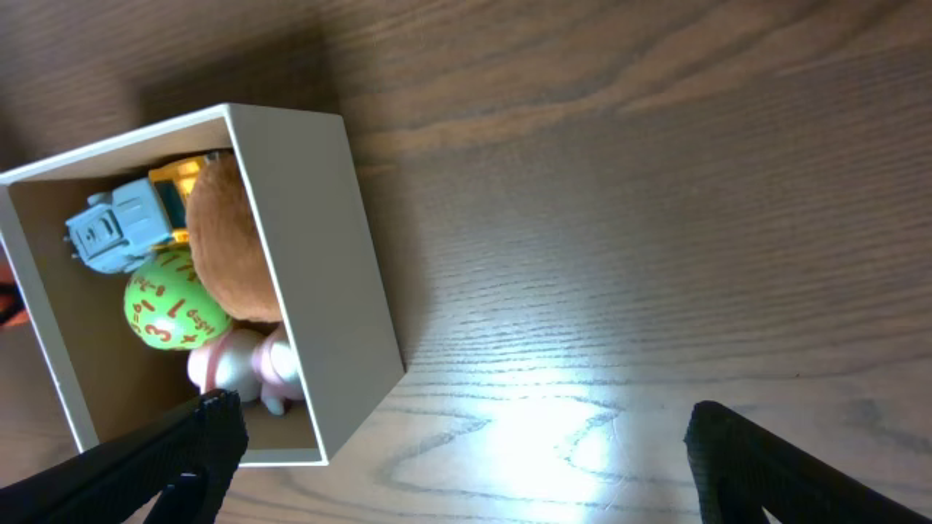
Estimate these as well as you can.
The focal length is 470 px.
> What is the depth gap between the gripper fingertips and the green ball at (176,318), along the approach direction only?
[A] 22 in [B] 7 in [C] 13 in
B
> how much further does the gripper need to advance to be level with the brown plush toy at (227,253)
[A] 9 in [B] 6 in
B
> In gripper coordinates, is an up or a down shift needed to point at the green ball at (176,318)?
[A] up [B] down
B
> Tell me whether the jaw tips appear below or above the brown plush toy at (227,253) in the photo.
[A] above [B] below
B
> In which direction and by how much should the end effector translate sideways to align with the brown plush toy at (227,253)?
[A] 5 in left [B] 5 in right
A
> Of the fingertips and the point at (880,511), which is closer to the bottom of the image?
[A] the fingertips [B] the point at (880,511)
B
